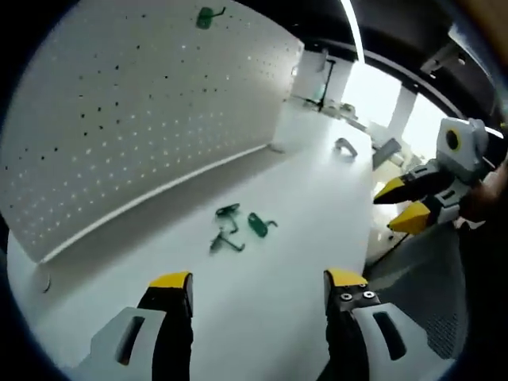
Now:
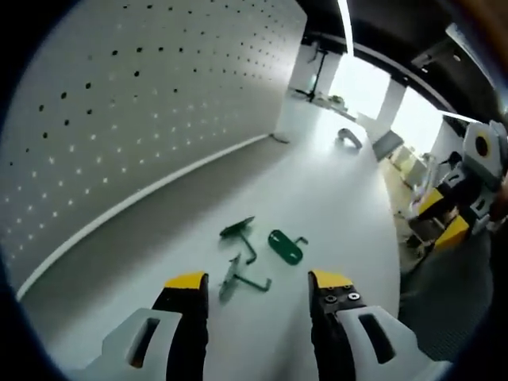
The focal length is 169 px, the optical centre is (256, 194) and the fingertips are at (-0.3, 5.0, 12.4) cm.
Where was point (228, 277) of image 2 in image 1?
[217, 237]
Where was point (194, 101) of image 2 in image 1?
[191, 114]
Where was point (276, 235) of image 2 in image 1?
[253, 217]
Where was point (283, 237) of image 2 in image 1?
[257, 219]
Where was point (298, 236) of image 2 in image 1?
[270, 220]
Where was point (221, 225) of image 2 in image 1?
[213, 210]
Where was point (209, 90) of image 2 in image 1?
[206, 102]
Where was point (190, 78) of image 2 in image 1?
[189, 90]
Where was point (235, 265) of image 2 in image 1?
[222, 232]
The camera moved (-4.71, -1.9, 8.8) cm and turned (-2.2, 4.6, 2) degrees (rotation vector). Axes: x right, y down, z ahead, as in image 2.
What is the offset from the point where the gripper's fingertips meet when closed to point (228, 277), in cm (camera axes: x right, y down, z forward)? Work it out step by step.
Match in image 1: (217, 237)
Lens distortion: too large to triangulate
Depth by eye ≈ 13.8 cm
Right of the camera ≈ -2.5 cm
Down from the camera ≈ 7.5 cm
Offset = (right, down, depth) − fingertips = (-2.5, 7.5, 13.8) − (-0.3, 5.0, 12.4) = (-2.2, 2.5, 1.4) cm
If I closed now, would that point be between the fingertips? no
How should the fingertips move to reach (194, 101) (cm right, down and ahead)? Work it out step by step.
Match in image 1: (191, 114)
Lens distortion: too large to triangulate
Depth by eye ≈ 18.5 cm
Right of the camera ≈ -8.0 cm
Down from the camera ≈ -11.9 cm
Offset = (right, down, depth) − fingertips = (-8.0, -11.9, 18.5) − (-0.3, 5.0, 12.4) = (-7.7, -16.9, 6.1) cm
If I closed now, would that point be between the fingertips? no
